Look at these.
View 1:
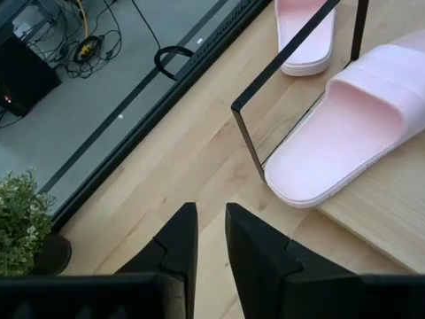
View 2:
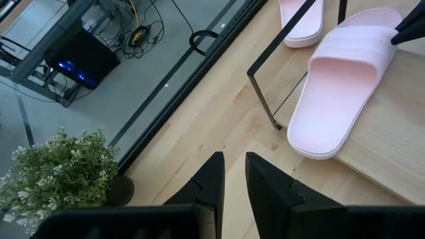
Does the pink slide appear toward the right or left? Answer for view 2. right
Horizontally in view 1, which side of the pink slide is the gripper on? left
